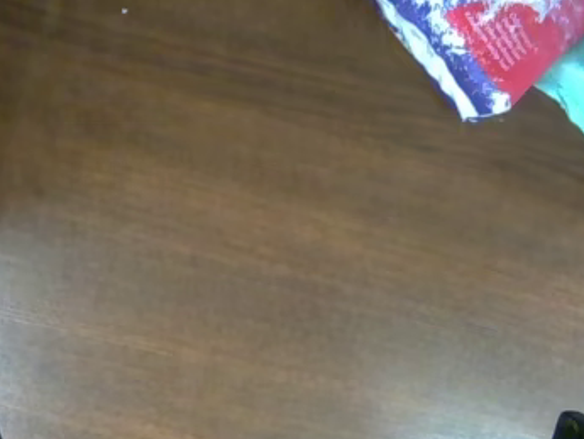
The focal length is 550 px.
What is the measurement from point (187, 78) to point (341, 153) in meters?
0.108

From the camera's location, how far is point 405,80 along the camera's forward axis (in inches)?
14.02

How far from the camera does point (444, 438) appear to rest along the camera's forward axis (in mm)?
369

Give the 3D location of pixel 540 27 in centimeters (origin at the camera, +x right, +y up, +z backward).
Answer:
(13.1, 10.0, -29.6)

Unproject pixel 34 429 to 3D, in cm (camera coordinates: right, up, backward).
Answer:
(-17.2, -14.0, -35.5)

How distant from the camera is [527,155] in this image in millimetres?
362

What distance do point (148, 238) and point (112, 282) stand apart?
3.7cm

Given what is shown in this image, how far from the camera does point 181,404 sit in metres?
0.359

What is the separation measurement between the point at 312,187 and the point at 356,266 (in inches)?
2.34

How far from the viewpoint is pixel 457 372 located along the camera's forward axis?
36.8cm

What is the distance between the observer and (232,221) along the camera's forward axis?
35.5cm

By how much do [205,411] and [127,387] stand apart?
54mm

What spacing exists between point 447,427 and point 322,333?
110 millimetres

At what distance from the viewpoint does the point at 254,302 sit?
35.9cm

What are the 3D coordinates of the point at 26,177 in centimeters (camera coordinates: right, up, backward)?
(-16.9, 2.7, -34.8)

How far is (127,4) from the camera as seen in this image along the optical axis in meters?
0.346

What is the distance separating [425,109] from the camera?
0.358 meters

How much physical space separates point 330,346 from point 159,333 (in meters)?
0.113
